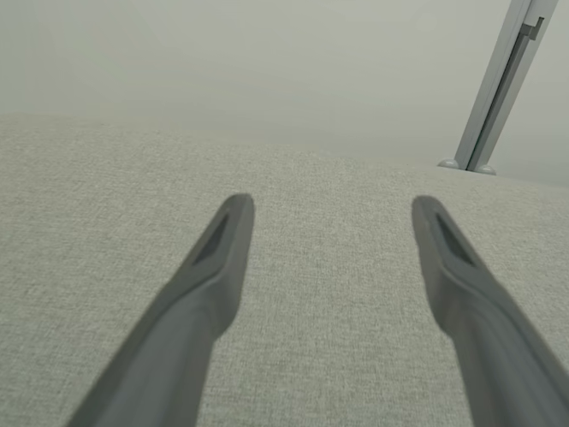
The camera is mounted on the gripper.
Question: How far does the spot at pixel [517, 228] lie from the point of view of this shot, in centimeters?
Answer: 32.9 cm

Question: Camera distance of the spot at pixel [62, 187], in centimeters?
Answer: 32.9 cm

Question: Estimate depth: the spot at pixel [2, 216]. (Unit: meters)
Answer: 0.298 m

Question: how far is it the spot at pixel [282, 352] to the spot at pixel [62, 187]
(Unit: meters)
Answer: 0.214 m

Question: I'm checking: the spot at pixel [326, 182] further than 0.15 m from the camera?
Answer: Yes

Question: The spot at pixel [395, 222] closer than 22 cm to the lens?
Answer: No

